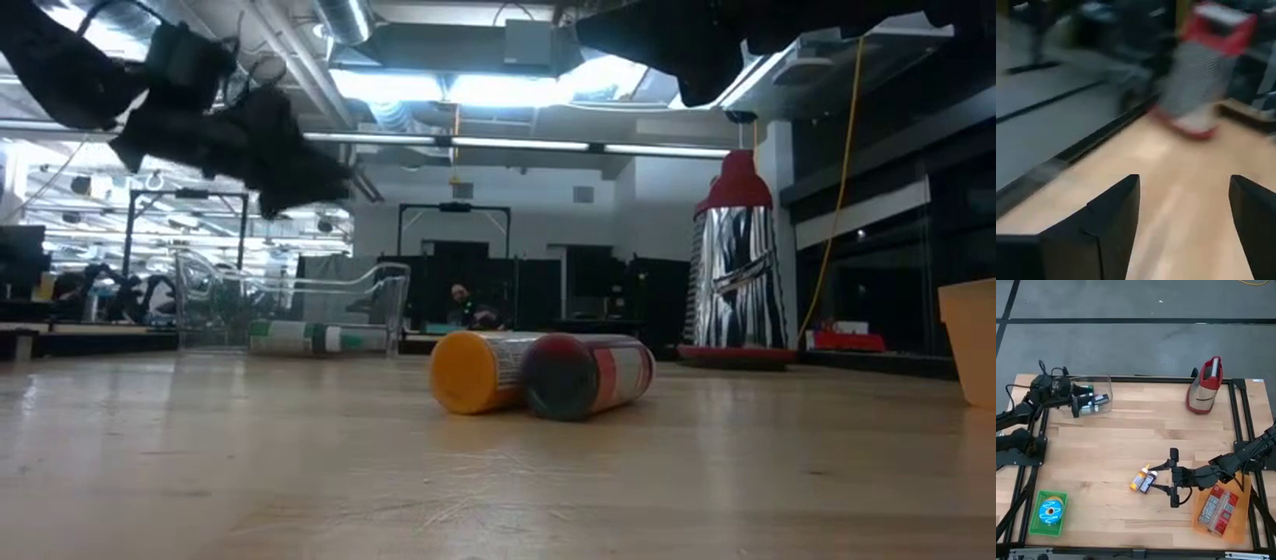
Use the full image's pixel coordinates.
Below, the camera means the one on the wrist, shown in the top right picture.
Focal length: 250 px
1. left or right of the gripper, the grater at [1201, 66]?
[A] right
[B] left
[A] right
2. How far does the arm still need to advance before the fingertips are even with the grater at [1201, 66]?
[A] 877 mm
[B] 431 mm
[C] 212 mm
[B] 431 mm
